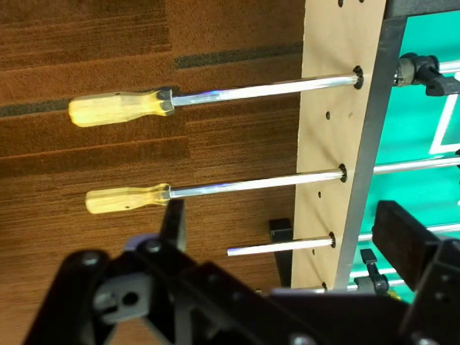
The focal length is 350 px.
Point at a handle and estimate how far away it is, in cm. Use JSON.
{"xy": [128, 198], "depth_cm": 52.1}
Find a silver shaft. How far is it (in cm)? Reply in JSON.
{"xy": [317, 242], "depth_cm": 63.9}
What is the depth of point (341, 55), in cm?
48.2
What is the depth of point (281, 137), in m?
1.431
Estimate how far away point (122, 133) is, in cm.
138.4
